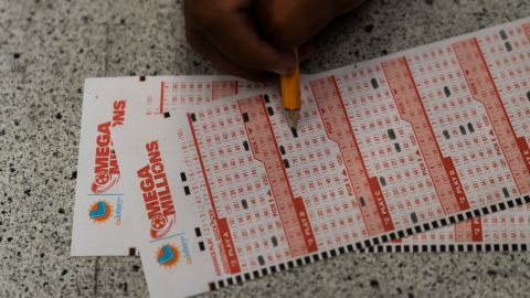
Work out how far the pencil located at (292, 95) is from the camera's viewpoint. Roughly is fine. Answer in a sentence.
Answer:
I'd estimate 34 cm.
